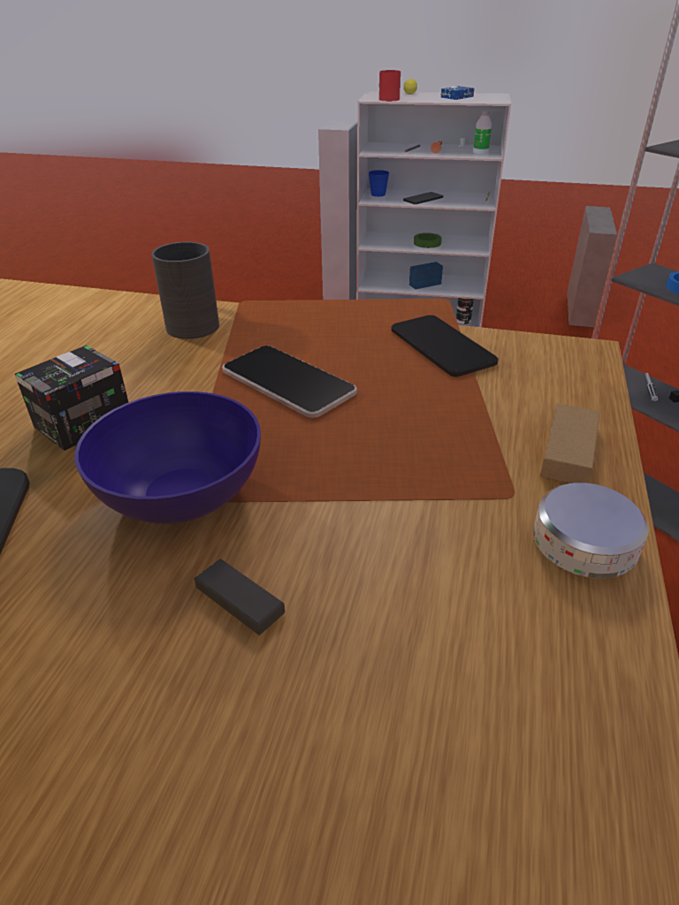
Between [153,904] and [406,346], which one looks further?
[406,346]

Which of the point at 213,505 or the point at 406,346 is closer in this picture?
the point at 213,505

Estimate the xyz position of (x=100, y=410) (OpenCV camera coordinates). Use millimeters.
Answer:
(-249, -44, 663)

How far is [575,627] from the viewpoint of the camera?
0.469 metres

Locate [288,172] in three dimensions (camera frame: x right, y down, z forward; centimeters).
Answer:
(-38.9, -213.9, 486.7)

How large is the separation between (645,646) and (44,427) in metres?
0.584

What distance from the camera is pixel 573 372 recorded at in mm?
766

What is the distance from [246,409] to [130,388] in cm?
22.4

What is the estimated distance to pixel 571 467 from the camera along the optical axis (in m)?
0.590

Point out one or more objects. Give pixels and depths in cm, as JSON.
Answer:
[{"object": "mug", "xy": [186, 289], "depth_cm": 80.6}, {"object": "phone", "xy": [290, 381], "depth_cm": 73.9}]

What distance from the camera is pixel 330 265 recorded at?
2.603 m

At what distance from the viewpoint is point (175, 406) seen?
623 mm

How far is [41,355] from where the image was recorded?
81.4cm

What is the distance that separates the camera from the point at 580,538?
0.494 meters

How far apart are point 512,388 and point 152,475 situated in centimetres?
41.2

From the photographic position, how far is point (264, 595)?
0.479m

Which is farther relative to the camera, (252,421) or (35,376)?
(35,376)

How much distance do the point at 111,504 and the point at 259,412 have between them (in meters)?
0.230
